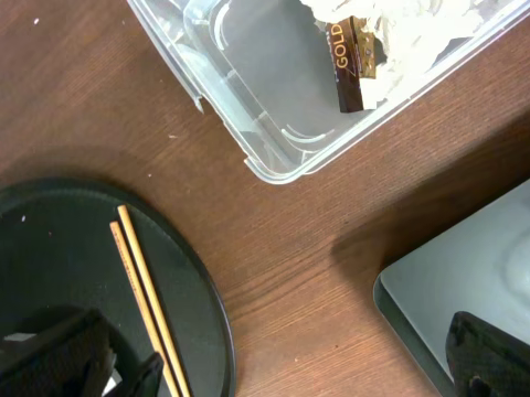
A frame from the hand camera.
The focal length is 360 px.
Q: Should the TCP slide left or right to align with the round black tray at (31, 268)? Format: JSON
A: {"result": "left"}
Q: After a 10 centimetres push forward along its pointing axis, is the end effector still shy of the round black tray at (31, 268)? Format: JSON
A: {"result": true}
